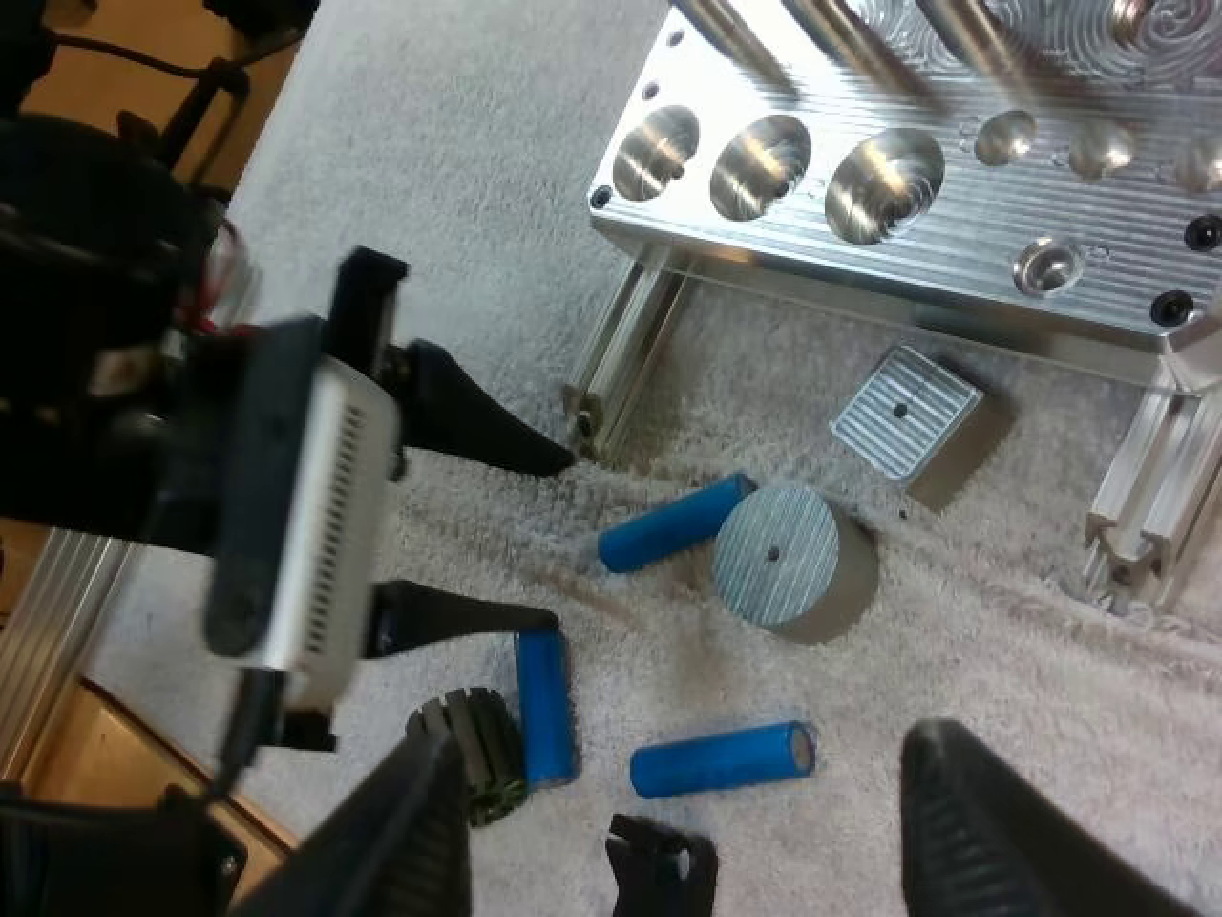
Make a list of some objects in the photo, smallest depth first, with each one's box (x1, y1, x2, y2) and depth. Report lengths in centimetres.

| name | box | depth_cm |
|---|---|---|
| metal rod | [1085, 376, 1222, 611] | 32.5 |
| metal plate with holes | [590, 0, 1222, 392] | 33.8 |
| metal plate with holes | [831, 348, 983, 497] | 37.4 |
| blue cylindrical battery | [630, 722, 817, 799] | 37.6 |
| metal plate with holes | [714, 487, 876, 642] | 38.2 |
| black plastic clip | [605, 814, 718, 917] | 39.6 |
| blue cylindrical battery | [598, 474, 756, 573] | 44.3 |
| blue cylindrical battery | [516, 630, 577, 789] | 44.5 |
| metal rod | [565, 262, 689, 460] | 46.8 |

